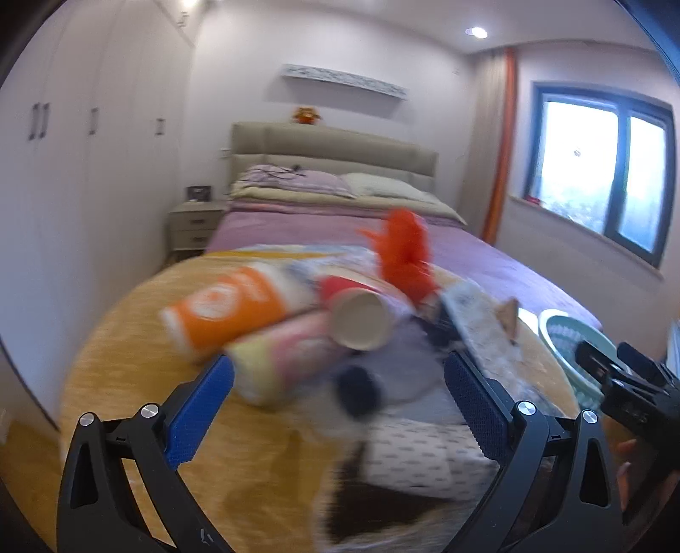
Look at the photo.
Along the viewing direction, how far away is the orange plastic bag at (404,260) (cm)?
Approximately 25.8 centimetres
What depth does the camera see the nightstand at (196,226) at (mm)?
Approximately 1817 millimetres
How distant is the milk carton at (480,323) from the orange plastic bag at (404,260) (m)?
Approximately 0.102 metres
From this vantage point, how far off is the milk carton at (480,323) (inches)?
Approximately 7.4 inches
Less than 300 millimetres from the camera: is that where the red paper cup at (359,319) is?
Yep
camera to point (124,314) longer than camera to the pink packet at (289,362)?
Yep
